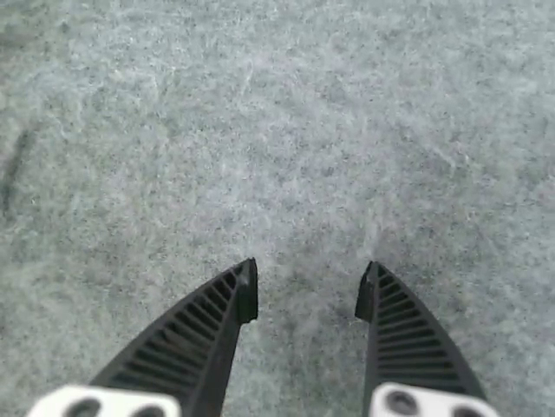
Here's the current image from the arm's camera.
how far away is the grey carpet at pixel [285, 130] from the camera in this shot
Use a full sentence. Answer: From the viewpoint of this photo, the grey carpet at pixel [285, 130] is 190 mm away.
how far away is the spot at [194, 220] from the camera in this shot
Use a full sentence. Answer: From the viewpoint of this photo, the spot at [194, 220] is 174 mm away.
how far away is the spot at [123, 311] from the camera in this shot
Use a full sentence. Answer: From the viewpoint of this photo, the spot at [123, 311] is 160 mm away.
how far away is the spot at [196, 245] from the camera in this shot
Use a full sentence. Answer: From the viewpoint of this photo, the spot at [196, 245] is 170 mm away.
how far away is the spot at [360, 332] from the camera in this shot
Use a full sentence. Answer: From the viewpoint of this photo, the spot at [360, 332] is 155 mm away.
how far away is the spot at [16, 142] from the camera in this shot
Use a full sentence. Answer: From the viewpoint of this photo, the spot at [16, 142] is 188 mm away.
Which has more distance from the camera: the spot at [395, 316] or the spot at [106, 163]? Use a full sentence. Answer: Comparing how far the spot at [106, 163] and the spot at [395, 316] are from the camera, the farther is the spot at [106, 163].
How far do you reckon the grey carpet at pixel [285, 130] is from the spot at [123, 311]? Use a full sentence. Answer: The straight-line distance between the grey carpet at pixel [285, 130] and the spot at [123, 311] is 108 mm.
